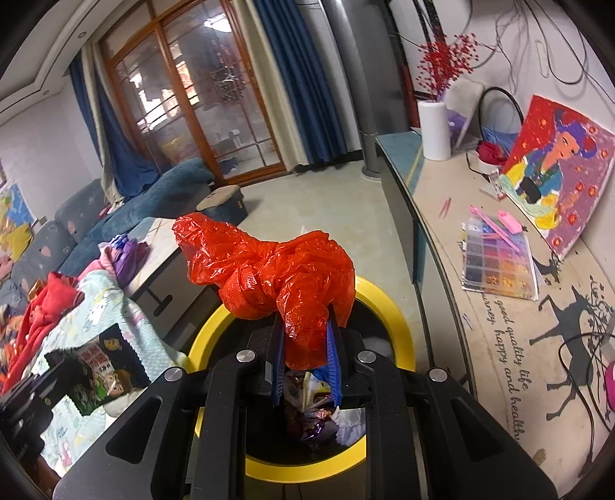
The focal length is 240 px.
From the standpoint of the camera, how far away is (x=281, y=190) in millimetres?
1833

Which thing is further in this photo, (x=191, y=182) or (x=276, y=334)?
(x=191, y=182)

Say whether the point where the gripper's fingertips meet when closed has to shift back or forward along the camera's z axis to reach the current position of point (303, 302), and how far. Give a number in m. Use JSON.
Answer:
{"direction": "back", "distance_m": 0.025}

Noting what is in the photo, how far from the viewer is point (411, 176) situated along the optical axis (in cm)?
59.8

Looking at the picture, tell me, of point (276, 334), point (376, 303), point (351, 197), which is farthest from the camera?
point (351, 197)

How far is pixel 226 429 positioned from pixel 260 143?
2.350 meters

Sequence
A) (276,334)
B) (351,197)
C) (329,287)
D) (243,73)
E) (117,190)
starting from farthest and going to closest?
(117,190)
(243,73)
(351,197)
(329,287)
(276,334)

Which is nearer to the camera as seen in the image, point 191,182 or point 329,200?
point 329,200

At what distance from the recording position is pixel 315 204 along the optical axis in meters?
1.511

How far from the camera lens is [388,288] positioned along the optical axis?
0.866 m

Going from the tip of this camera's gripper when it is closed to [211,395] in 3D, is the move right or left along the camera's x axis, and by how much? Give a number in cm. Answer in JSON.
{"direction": "left", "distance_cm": 2.9}

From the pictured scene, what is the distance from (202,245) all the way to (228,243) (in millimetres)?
19

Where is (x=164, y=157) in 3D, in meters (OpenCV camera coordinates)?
(-1.625, -1.093, 2.201)

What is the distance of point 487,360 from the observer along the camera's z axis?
211mm

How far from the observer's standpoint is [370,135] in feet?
4.487

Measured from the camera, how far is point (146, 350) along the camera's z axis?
9.26 inches

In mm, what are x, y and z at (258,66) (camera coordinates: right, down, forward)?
(-344, -1363, 1300)

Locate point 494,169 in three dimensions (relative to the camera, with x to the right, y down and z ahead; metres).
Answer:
(0.520, -0.229, 0.463)

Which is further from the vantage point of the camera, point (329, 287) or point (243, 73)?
point (243, 73)

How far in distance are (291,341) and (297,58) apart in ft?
5.964

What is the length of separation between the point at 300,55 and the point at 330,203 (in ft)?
3.714

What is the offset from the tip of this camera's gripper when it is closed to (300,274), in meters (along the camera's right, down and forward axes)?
(-0.003, -0.026, -0.017)

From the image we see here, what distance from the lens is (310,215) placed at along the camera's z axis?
1420 mm

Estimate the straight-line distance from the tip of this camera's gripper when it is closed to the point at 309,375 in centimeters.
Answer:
30.8

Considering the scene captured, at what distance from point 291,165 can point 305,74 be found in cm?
78.8

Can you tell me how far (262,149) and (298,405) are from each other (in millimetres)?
2210

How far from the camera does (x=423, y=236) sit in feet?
1.602
